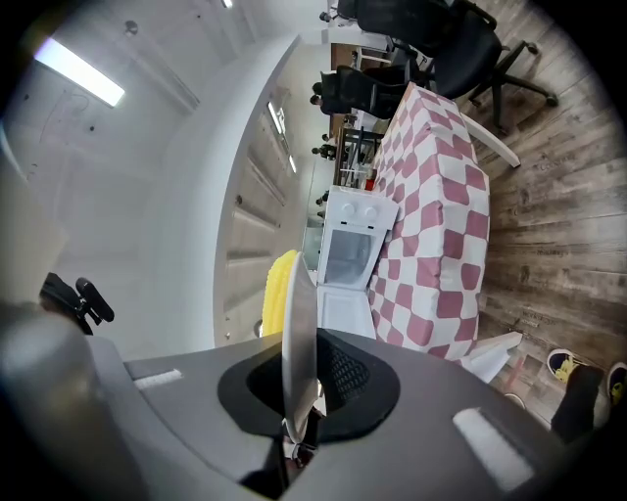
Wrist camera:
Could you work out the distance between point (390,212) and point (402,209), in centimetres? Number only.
4.5
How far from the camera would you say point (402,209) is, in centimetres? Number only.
45.0
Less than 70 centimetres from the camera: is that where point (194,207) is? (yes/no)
No
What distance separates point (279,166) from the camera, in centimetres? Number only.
489.8
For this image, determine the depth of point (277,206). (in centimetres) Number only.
554.6
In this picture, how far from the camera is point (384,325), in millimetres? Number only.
454
